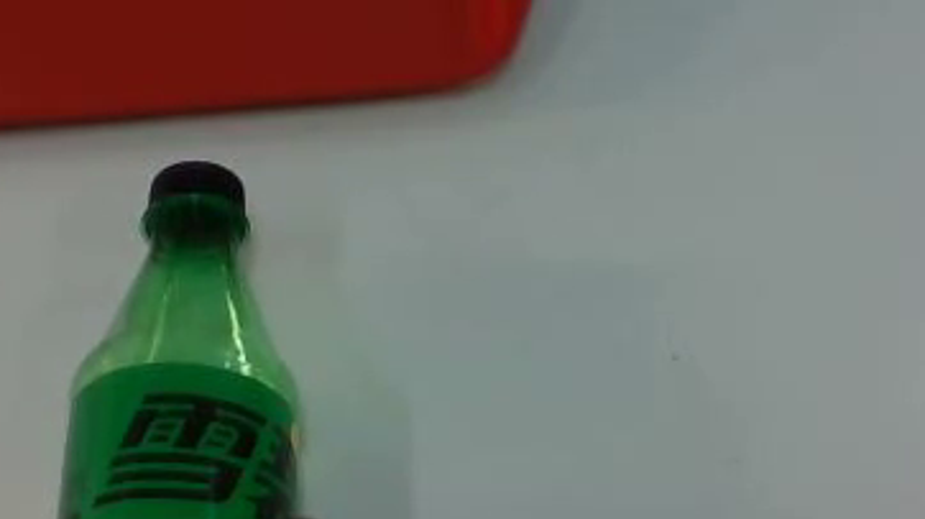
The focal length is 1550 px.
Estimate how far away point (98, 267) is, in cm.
49.0
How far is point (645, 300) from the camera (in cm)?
47.1
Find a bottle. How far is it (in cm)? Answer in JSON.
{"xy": [180, 469], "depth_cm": 37.4}
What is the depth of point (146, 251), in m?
0.495
